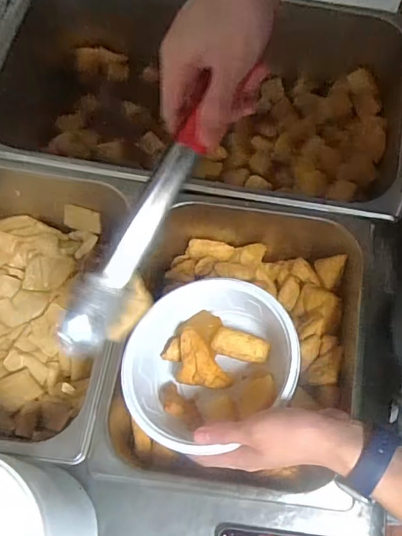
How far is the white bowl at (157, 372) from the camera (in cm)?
48.2
